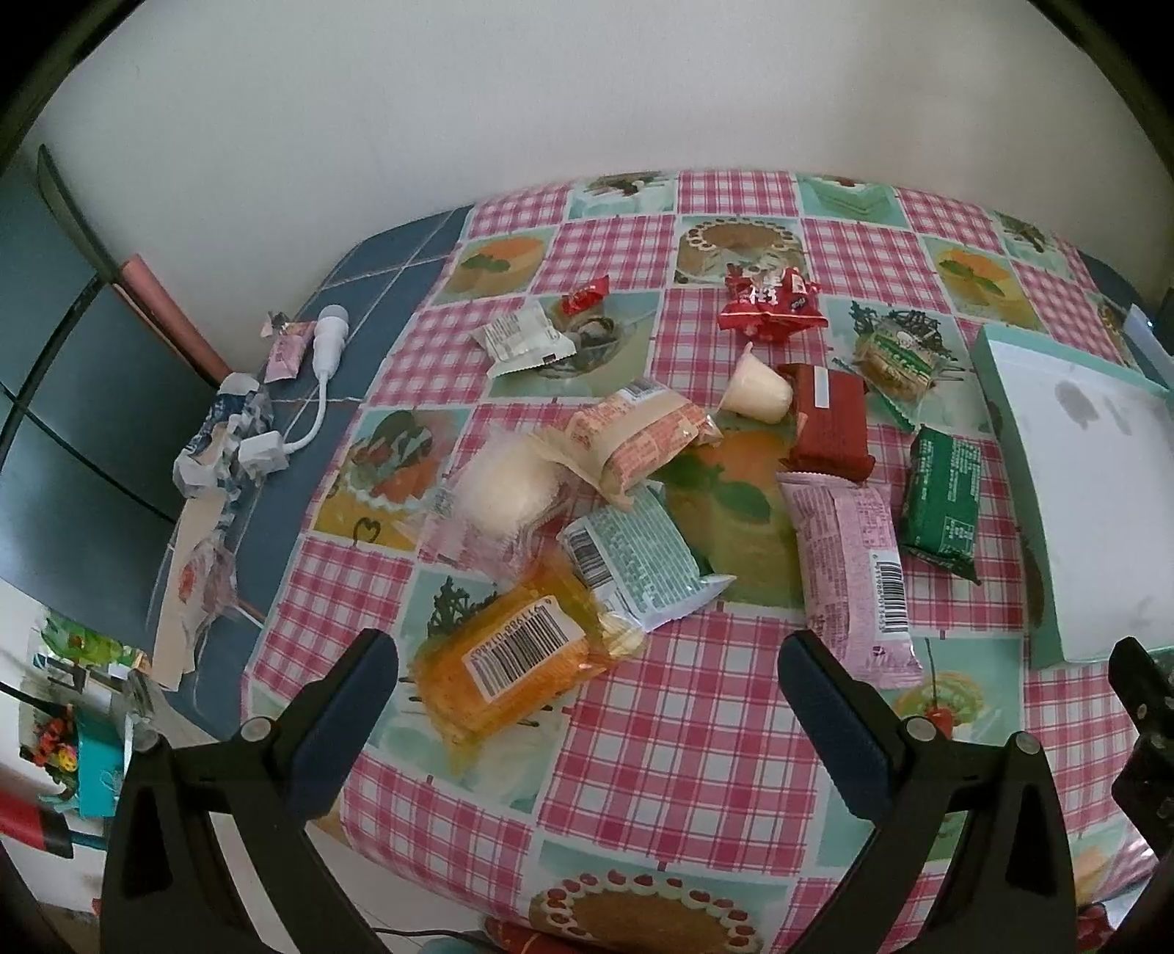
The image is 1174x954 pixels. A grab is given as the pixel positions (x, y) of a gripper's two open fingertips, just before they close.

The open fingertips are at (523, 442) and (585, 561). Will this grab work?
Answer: No

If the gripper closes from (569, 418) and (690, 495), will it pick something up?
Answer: Yes

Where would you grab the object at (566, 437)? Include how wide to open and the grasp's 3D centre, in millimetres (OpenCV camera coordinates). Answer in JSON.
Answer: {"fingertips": [[601, 396], [682, 500]], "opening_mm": 82, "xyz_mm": [28, -32, 230]}

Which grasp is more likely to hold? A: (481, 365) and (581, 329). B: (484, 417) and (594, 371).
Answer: A

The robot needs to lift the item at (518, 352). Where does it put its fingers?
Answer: [[481, 367], [566, 325]]

